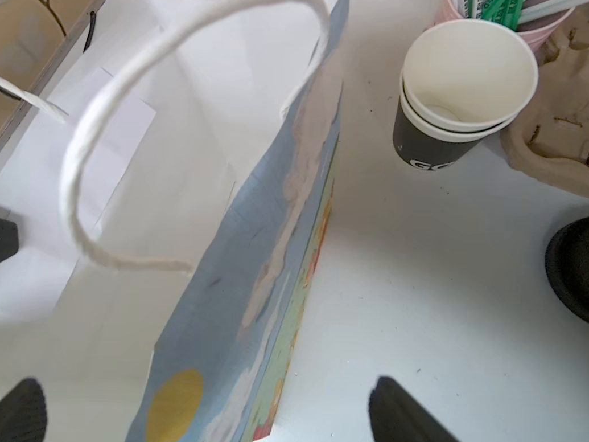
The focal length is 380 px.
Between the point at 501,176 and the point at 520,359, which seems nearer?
the point at 520,359

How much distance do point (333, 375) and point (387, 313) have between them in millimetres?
74

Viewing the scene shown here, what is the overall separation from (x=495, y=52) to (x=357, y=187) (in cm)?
16.3

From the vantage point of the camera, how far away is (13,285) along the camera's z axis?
0.180 metres

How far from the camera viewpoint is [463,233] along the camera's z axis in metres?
0.416

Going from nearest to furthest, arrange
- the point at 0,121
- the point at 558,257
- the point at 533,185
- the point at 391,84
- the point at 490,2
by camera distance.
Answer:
the point at 490,2 → the point at 558,257 → the point at 533,185 → the point at 391,84 → the point at 0,121

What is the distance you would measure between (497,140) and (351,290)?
0.672ft

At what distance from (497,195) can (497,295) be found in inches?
3.54

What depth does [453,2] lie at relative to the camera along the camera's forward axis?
1.159ft

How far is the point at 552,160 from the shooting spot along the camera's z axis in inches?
14.58

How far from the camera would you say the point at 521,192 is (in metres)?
0.423

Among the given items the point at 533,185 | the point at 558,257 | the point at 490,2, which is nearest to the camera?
the point at 490,2

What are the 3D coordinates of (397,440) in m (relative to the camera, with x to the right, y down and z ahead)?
(0.021, 0.045, 0.096)

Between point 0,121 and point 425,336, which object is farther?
point 0,121

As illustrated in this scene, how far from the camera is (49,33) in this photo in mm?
527

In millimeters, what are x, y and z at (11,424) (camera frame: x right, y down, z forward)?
(-56, 38, 69)

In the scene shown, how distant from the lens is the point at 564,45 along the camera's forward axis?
0.391m

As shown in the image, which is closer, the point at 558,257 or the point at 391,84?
the point at 558,257

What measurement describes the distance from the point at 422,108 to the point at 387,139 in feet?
0.422

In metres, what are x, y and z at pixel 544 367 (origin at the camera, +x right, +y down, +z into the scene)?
(0.199, 0.111, 0.388)

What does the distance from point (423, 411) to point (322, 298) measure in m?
0.310

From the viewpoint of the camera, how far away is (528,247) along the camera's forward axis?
16.19 inches

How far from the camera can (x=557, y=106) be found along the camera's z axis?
1.347 ft
